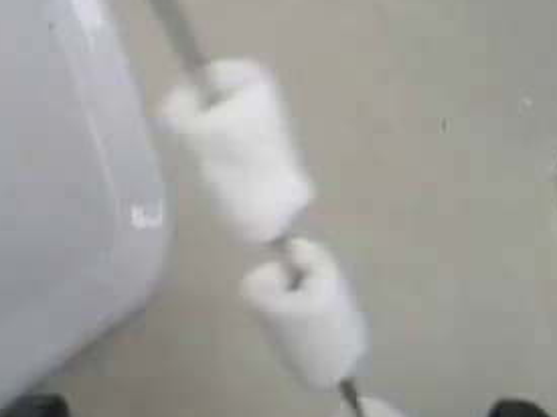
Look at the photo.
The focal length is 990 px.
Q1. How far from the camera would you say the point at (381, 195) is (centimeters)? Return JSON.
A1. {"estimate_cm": 49.2}

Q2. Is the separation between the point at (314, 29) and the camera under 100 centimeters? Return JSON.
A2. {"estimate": true}

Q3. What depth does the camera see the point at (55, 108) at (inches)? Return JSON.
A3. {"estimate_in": 11.6}

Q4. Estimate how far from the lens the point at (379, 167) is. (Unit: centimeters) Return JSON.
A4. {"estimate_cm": 49.3}

